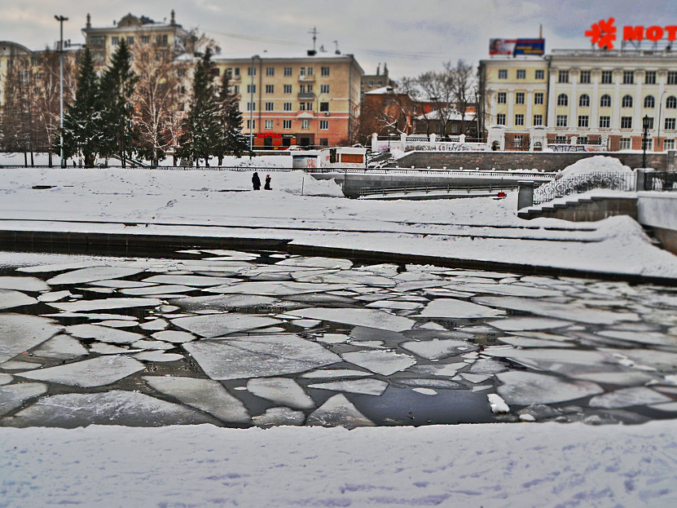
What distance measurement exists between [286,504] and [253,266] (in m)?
12.7

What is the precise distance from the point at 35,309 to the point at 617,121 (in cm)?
7774

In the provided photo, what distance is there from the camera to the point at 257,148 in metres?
65.5

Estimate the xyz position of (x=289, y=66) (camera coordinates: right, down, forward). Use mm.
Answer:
(-5967, -22716, 79331)

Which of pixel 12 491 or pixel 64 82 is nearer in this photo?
pixel 12 491

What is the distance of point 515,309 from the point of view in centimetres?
1175

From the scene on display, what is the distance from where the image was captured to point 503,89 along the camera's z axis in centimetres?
7757

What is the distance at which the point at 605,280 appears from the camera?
1556cm

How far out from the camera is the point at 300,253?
764 inches

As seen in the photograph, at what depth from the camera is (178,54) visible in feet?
241

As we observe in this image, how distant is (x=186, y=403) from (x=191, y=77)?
2509 inches

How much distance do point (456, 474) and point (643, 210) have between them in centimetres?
1755

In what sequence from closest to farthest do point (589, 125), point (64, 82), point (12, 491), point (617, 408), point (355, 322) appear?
point (12, 491)
point (617, 408)
point (355, 322)
point (64, 82)
point (589, 125)

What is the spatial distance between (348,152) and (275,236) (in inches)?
1142

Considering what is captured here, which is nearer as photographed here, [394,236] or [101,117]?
[394,236]

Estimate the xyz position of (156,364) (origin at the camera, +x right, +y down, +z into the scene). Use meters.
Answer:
(-2.19, 1.33, 7.75)

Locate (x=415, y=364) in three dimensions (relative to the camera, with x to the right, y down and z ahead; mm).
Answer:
(930, 1356, 8105)

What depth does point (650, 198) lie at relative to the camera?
1913cm

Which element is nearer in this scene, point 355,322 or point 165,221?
point 355,322

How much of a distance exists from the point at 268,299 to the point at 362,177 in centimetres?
2213

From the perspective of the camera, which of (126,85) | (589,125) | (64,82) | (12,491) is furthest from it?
(589,125)

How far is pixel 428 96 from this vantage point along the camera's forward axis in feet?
265

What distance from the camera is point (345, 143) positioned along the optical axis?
260 feet
